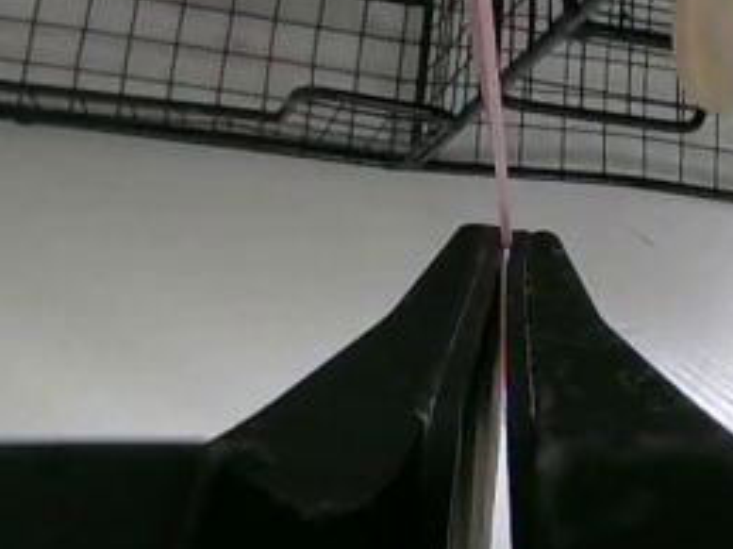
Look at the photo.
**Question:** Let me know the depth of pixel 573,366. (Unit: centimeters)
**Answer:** 9.5 centimeters.

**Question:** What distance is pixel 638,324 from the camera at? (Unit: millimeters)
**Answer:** 382 millimeters.

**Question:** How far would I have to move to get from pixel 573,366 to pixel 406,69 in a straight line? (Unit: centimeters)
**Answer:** 29.1 centimeters.

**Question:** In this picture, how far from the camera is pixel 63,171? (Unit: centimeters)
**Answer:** 35.6 centimeters.

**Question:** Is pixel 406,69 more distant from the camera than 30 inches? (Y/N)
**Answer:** N.

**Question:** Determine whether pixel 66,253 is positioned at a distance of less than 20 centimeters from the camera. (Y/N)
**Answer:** N.

